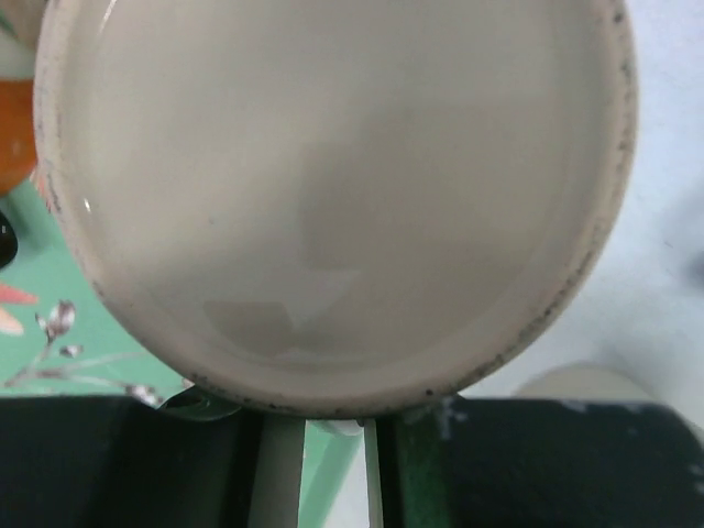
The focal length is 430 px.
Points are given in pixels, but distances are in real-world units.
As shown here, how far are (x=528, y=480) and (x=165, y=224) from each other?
6.7cm

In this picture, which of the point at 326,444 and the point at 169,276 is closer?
the point at 326,444

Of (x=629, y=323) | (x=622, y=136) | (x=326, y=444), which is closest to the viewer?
(x=326, y=444)

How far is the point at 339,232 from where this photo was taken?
2.89 inches

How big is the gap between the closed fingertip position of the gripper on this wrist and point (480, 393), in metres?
0.14

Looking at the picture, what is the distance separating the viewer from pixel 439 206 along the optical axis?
0.236ft

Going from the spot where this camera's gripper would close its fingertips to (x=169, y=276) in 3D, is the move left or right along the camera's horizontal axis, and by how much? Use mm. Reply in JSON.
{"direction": "left", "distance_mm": 26}

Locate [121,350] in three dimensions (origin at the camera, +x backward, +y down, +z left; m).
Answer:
(-0.224, 0.042, 0.119)

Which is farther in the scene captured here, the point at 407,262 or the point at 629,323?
the point at 629,323

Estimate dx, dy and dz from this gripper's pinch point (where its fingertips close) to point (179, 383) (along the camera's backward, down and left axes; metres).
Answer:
(-0.080, 0.044, 0.086)

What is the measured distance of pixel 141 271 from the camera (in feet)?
0.25

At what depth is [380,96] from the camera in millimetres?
72

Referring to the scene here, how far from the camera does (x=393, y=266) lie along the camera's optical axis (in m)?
0.07

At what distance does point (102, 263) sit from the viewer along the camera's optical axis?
0.07 meters

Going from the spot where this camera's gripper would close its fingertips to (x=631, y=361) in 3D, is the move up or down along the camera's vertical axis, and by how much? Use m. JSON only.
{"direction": "down", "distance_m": 0.036}

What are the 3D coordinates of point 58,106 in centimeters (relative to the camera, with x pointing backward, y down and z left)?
(-7.4, -2.8, 5.0)

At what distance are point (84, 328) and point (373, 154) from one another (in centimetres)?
20.9

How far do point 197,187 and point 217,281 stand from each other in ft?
0.05

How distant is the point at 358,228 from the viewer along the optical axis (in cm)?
7.3

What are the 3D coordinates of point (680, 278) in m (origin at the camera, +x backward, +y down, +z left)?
(-0.233, 0.005, -0.180)

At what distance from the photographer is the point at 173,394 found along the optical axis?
0.757 feet

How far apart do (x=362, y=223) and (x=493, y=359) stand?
0.03 meters

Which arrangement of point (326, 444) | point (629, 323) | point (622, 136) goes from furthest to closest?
point (629, 323) > point (622, 136) > point (326, 444)

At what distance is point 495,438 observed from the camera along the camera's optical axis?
3.2cm

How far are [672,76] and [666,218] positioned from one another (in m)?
0.07

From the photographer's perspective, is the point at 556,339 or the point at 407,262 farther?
the point at 556,339

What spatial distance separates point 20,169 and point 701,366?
0.37m
